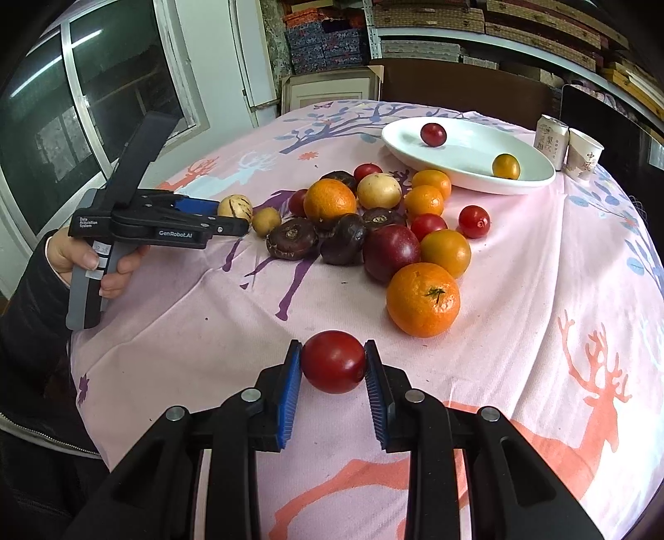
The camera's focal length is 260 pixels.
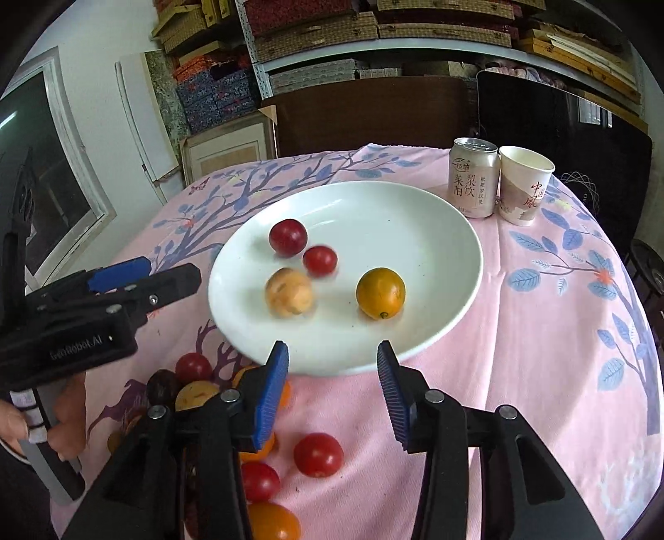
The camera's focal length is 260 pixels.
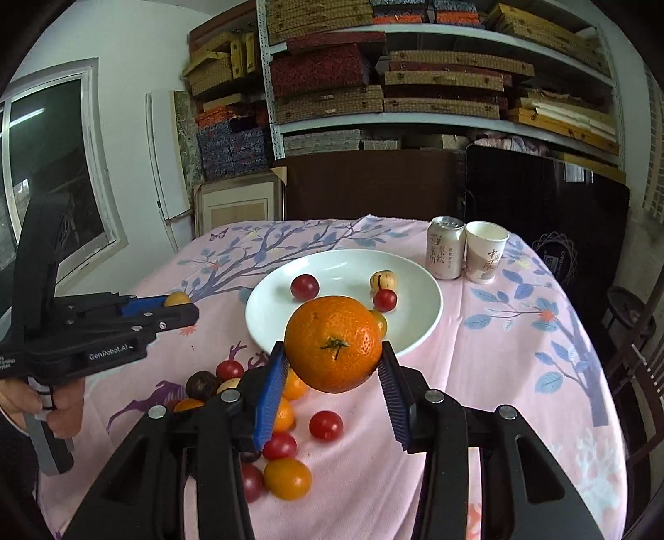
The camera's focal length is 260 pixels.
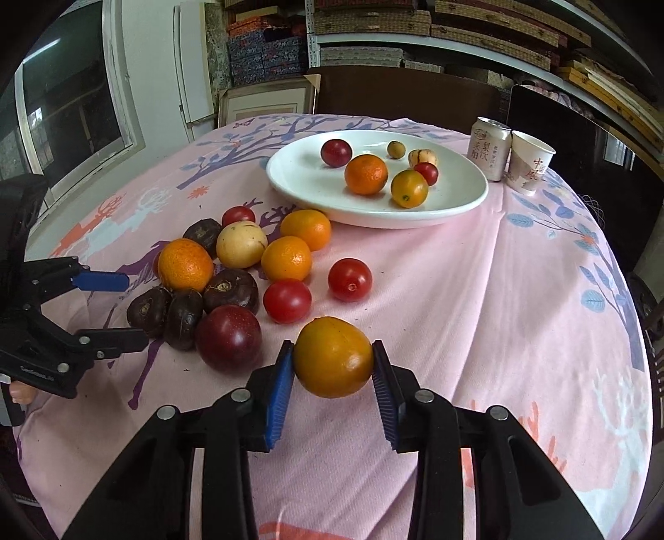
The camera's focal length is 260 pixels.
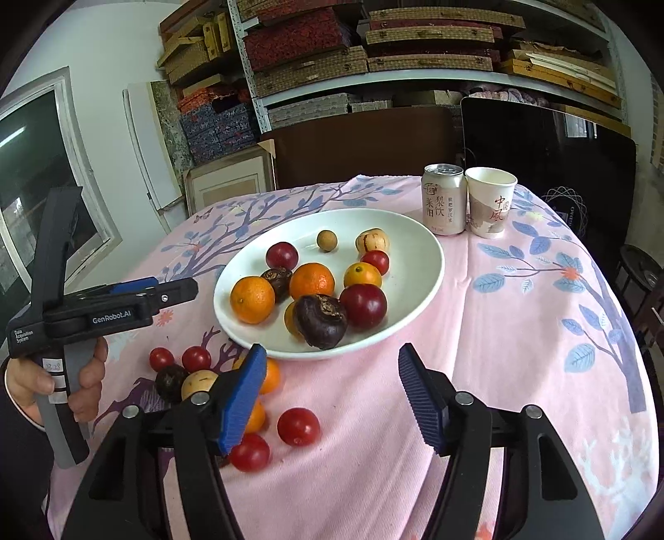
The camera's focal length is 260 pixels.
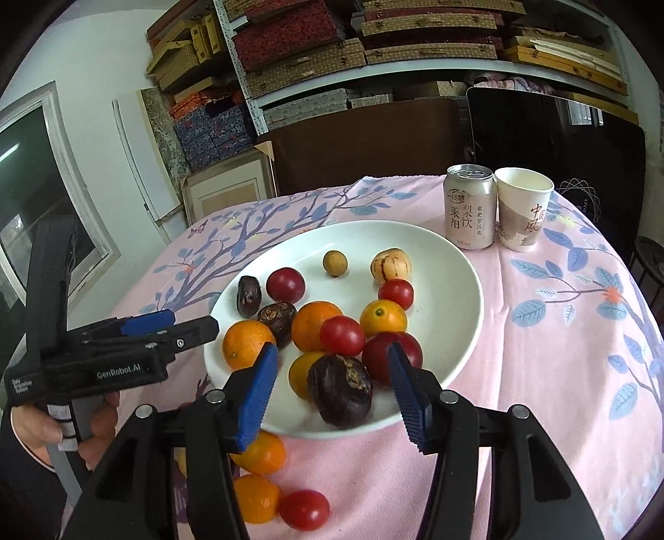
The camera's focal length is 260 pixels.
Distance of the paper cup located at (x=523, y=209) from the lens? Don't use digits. Twenty centimetres
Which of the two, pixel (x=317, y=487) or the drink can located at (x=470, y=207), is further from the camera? The drink can located at (x=470, y=207)
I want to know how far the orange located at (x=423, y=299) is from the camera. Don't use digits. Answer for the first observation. Thirteen centimetres
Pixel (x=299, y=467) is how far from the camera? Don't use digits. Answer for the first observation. Eleven centimetres
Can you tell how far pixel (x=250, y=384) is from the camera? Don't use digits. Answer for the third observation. Eight centimetres
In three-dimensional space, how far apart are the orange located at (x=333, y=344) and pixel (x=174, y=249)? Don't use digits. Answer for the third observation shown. One hundred sixty-one centimetres
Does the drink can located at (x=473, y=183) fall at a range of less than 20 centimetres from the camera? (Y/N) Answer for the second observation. N
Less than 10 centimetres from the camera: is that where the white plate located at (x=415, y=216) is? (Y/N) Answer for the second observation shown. N
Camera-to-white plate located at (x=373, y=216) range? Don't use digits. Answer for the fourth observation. Nineteen centimetres
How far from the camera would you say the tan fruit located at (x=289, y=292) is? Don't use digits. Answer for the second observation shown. Nineteen centimetres
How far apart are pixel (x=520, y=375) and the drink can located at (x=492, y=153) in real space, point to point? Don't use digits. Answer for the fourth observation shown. Thirty centimetres
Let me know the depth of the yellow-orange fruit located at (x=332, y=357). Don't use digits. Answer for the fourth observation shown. Ten centimetres
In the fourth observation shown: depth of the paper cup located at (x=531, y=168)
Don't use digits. Twenty-five centimetres
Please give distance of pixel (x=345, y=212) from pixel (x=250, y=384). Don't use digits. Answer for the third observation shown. One hundred seventeen centimetres
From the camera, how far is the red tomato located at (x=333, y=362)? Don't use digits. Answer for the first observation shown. Eleven centimetres
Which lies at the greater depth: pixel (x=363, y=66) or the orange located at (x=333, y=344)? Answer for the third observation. Pixel (x=363, y=66)
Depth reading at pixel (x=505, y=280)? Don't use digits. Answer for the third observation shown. Thirty-five centimetres
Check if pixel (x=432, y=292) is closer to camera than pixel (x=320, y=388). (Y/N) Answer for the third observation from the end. N
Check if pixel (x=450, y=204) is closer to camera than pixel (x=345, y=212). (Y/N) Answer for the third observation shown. Y
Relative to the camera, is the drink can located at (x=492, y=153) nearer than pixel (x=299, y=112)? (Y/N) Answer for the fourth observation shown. Y
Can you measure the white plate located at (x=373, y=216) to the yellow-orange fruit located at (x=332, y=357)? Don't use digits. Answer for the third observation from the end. Twelve centimetres
